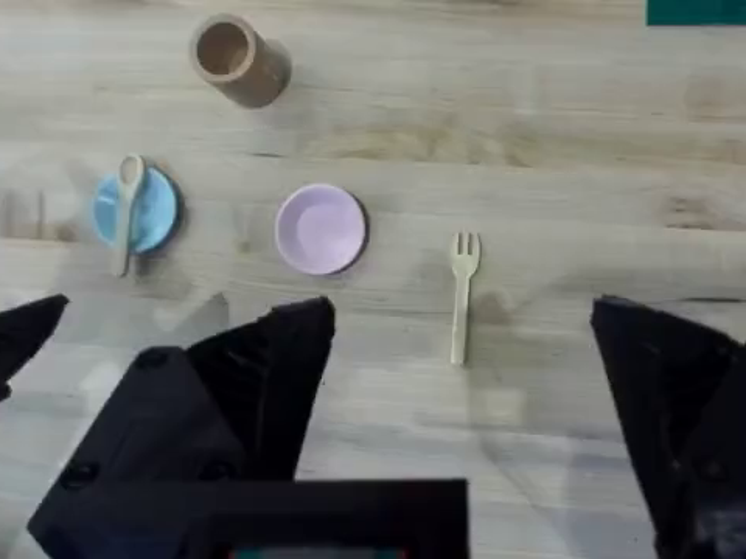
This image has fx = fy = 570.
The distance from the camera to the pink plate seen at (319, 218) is 49.7cm.
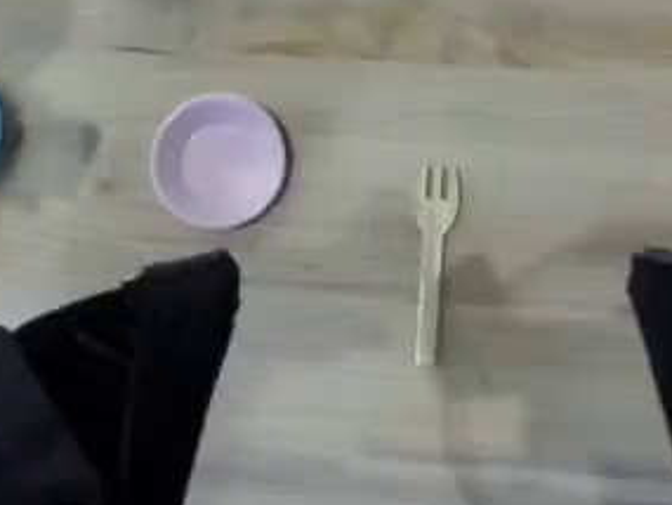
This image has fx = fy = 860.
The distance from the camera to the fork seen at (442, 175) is 49.2cm.
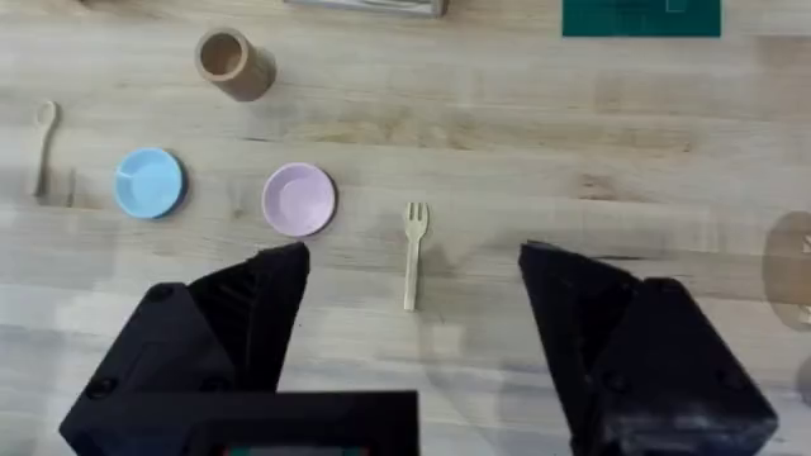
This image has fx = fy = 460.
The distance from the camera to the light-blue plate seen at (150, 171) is 51.8cm.
